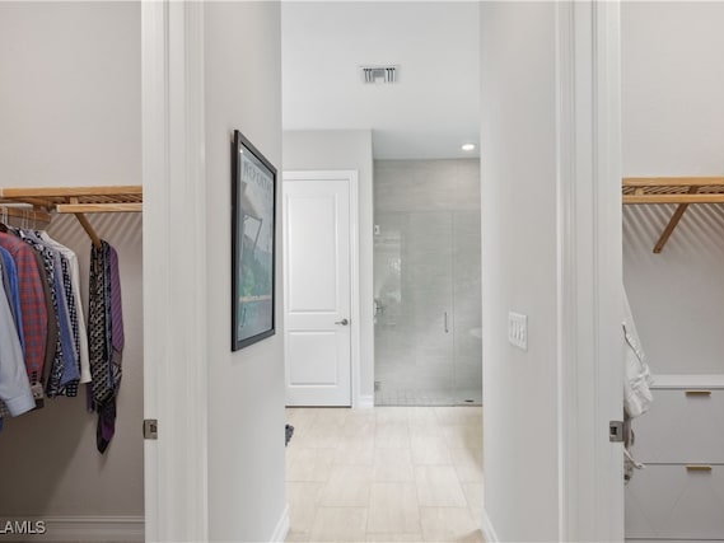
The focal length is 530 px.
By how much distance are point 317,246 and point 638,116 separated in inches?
133

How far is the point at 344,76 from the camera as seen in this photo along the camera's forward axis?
3714 millimetres

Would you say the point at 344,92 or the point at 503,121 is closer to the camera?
the point at 503,121

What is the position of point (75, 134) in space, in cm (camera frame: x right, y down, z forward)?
(-131, -63, 243)

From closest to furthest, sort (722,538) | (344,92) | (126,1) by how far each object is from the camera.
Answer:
1. (722,538)
2. (126,1)
3. (344,92)

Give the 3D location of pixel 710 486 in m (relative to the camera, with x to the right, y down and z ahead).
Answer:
(1.31, 0.81, 1.98)

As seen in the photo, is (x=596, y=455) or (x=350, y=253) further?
(x=350, y=253)

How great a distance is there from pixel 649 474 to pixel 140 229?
2.35 meters

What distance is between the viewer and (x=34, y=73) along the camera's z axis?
242 centimetres

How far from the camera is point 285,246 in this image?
5090mm

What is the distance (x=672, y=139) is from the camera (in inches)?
83.4

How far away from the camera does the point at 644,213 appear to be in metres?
2.14

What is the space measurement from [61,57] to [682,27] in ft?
8.77

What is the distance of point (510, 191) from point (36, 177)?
6.87ft

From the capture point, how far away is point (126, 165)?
243 cm

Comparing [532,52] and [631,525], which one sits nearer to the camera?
[532,52]

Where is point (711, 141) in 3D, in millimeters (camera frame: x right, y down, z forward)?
(1411, -523, 2124)

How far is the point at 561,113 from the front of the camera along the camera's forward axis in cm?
133

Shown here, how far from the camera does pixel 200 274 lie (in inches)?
54.3

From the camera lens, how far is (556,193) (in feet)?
4.55

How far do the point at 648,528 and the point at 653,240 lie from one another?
1110 millimetres

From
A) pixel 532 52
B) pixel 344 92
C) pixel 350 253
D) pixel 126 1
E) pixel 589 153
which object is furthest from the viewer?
pixel 350 253

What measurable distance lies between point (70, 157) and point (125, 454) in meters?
1.39
